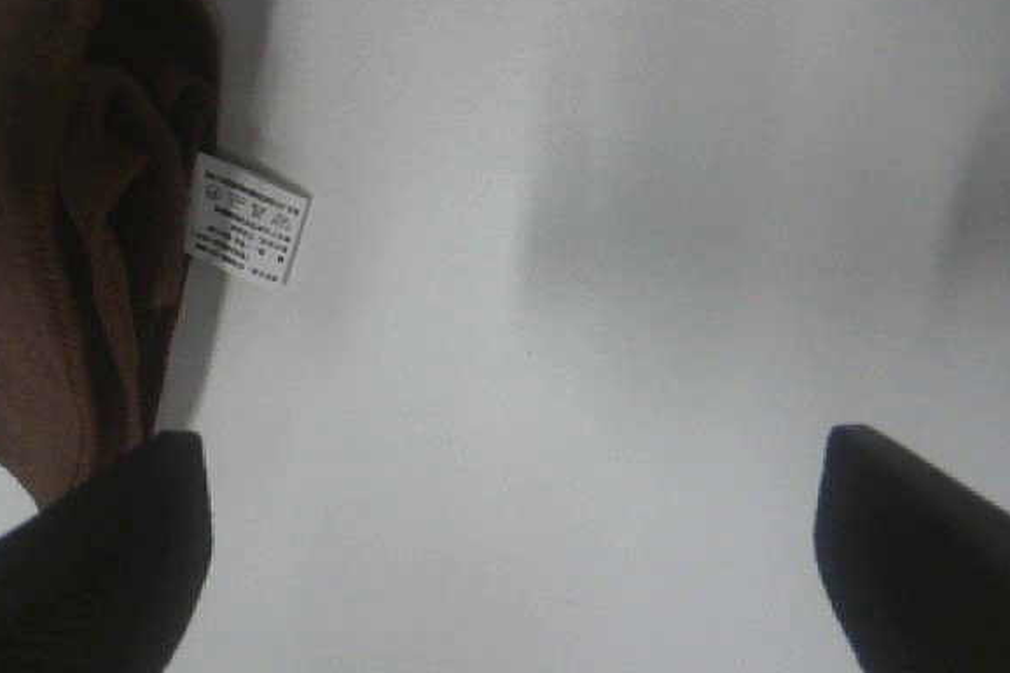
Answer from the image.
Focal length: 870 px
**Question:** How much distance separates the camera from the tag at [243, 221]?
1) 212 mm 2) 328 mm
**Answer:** 1)

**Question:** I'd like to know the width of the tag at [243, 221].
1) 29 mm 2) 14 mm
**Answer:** 1)

